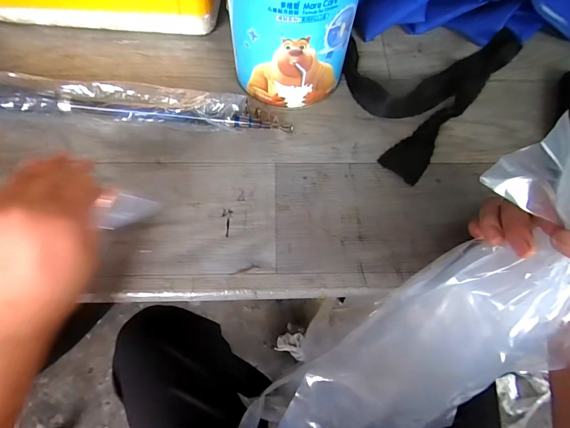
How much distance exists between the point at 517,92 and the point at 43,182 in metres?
0.49

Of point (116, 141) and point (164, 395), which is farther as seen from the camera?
point (164, 395)

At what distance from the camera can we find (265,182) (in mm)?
334

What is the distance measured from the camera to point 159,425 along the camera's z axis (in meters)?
0.44

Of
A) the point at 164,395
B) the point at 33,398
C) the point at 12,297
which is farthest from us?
the point at 33,398

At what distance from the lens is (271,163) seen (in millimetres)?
343

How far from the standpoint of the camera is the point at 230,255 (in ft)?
0.99

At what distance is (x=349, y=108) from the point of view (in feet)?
1.24

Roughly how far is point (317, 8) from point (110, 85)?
0.701 feet

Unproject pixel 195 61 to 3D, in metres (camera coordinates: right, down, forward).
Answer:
(-0.108, -0.184, 0.397)

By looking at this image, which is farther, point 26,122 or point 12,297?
point 26,122

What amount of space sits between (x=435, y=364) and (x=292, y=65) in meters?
0.29

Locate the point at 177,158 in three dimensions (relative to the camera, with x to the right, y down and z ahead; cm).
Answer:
(-11.1, -5.7, 34.1)

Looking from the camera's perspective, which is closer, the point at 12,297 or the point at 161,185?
the point at 12,297

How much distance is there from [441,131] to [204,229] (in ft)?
0.94

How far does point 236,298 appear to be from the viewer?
29.0 centimetres

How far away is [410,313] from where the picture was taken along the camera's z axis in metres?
0.27

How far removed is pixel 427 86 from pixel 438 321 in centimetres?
26.4

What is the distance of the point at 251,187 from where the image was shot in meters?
0.33

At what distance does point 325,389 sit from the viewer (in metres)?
0.33

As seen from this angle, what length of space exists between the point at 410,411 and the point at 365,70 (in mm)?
363

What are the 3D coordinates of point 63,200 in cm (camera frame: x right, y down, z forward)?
(-14.7, -0.9, 21.9)

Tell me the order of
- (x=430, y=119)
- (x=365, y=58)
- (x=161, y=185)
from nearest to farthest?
(x=161, y=185)
(x=430, y=119)
(x=365, y=58)
